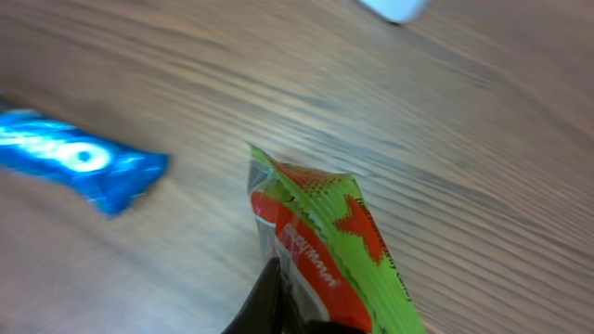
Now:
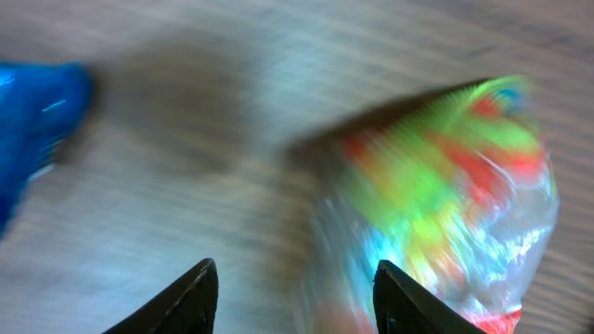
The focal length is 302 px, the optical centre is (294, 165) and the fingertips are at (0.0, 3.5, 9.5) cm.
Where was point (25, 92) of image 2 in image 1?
[145, 163]
